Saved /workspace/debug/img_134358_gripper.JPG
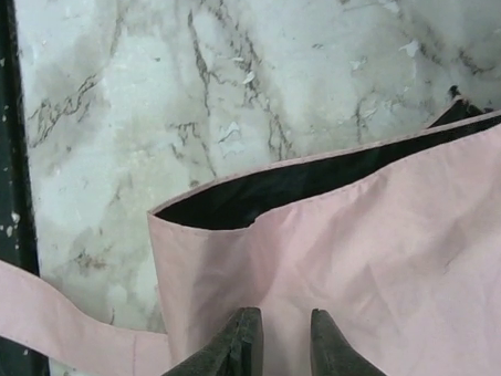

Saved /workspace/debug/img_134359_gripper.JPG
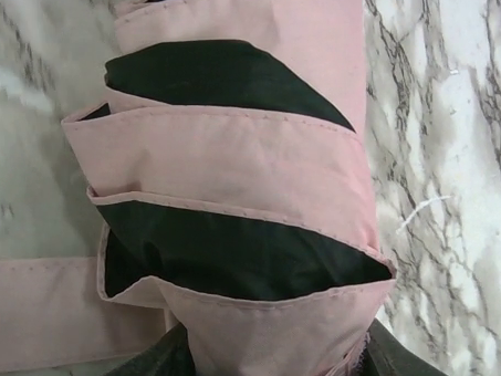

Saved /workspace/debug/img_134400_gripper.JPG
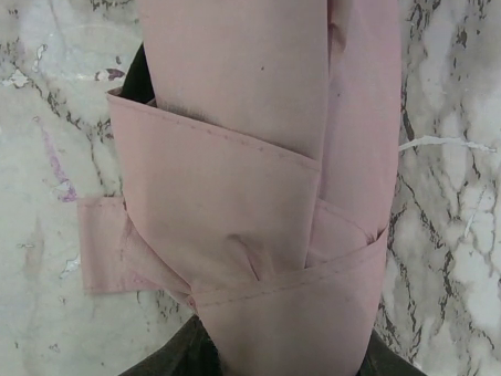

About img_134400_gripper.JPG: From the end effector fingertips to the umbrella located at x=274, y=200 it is seven centimetres.
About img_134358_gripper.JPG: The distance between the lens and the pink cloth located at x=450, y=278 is sixteen centimetres.
